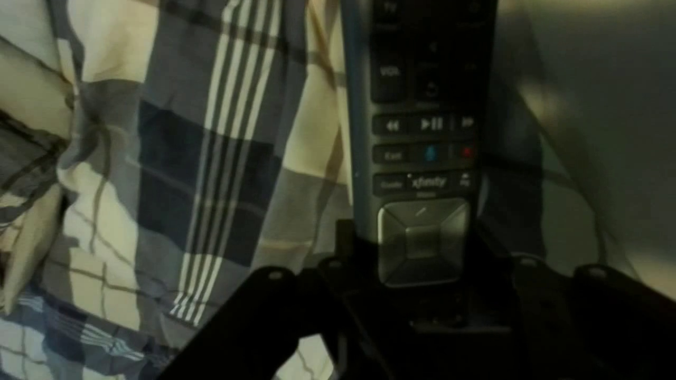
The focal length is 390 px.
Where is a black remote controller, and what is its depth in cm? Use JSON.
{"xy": [419, 41], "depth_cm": 11.8}
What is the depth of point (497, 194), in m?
0.27
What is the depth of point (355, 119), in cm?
12.8
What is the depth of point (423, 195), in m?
0.13
